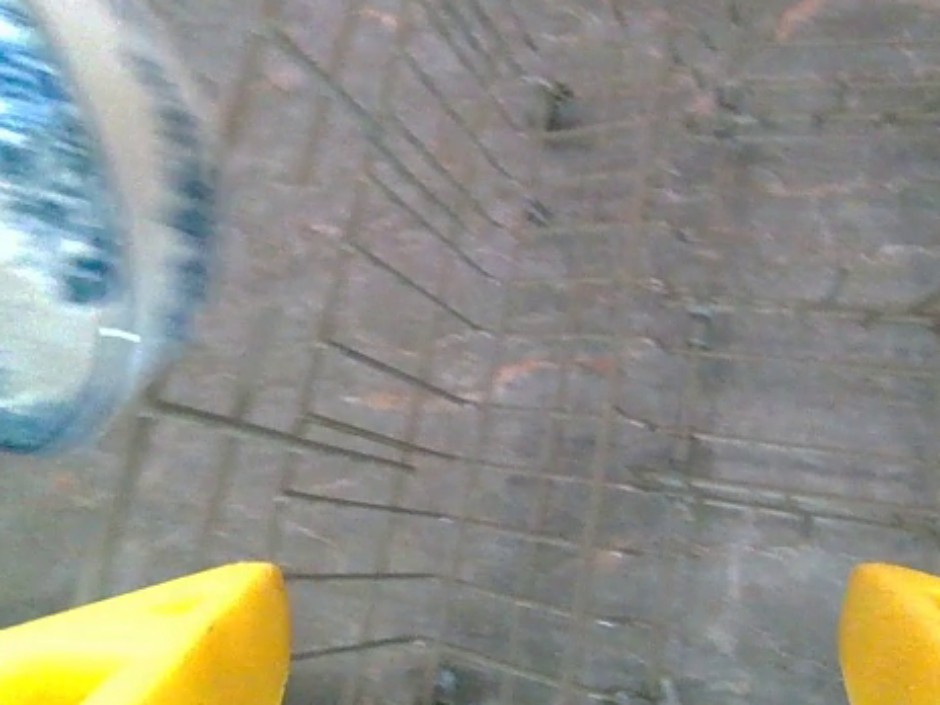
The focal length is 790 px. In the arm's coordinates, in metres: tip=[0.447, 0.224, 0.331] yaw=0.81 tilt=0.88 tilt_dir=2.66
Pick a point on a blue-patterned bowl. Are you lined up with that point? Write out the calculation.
Blue-patterned bowl: at (57, 146)
Where the gripper would land if it went straight down: (778, 615)
Error right in the image ~ -0.138 m
Error up in the image ~ 0.106 m
Image right, in the arm's axes = (cos(yaw), sin(yaw)) = (cos(0.81), sin(0.81)) = (0.689, 0.724)
Image up, in the arm's axes = (-sin(yaw), cos(yaw)) = (-0.724, 0.689)
Move = error right * image right + error up * image up = -0.138 * (0.689, 0.724) + 0.106 * (-0.724, 0.689) = (-0.172, -0.027) m
Target = tip + move = (0.447, 0.224) + (-0.172, -0.027) = (0.275, 0.197) m
Distance to move = sqrt((-0.172)**2 + (-0.027)**2) = 0.174 m
Lined up (within 0.02 m)? 0.174 >= 0.02, so no
